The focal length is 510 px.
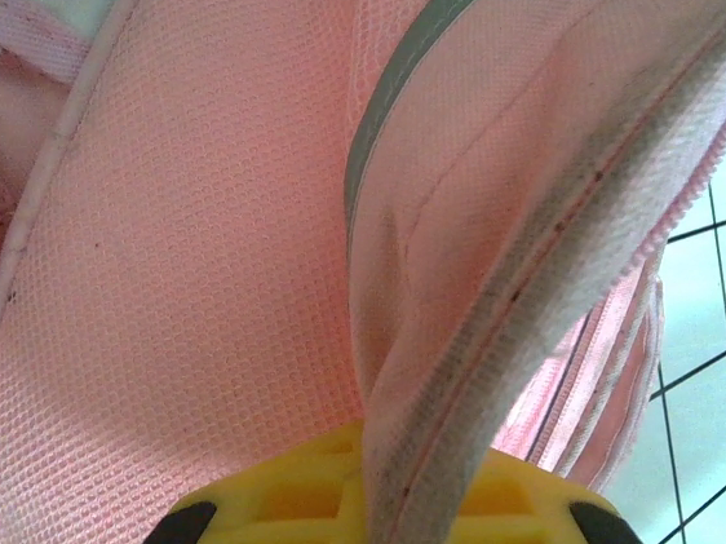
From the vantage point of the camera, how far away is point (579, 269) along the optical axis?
5.3 centimetres

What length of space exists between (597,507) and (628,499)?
324 mm

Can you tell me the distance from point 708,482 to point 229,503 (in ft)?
1.437

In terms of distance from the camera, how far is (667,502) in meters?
0.351

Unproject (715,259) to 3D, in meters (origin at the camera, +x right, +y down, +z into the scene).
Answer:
(0.275, -0.010, 0.388)

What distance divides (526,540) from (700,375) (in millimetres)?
396

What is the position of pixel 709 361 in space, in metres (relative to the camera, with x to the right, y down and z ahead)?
(0.265, 0.068, 0.381)

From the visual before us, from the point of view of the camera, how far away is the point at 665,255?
35.4 cm

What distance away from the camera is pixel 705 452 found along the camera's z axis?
377 mm

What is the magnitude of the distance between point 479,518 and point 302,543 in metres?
0.021

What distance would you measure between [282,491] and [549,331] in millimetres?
43

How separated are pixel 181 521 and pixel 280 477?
0.049 ft

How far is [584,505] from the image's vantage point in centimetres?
6.3

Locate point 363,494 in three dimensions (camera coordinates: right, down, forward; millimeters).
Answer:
(0, 28, 66)

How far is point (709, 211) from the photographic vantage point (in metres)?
0.385

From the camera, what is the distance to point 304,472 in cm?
7.3

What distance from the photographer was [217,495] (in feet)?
0.219

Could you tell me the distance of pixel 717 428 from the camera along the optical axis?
386 millimetres
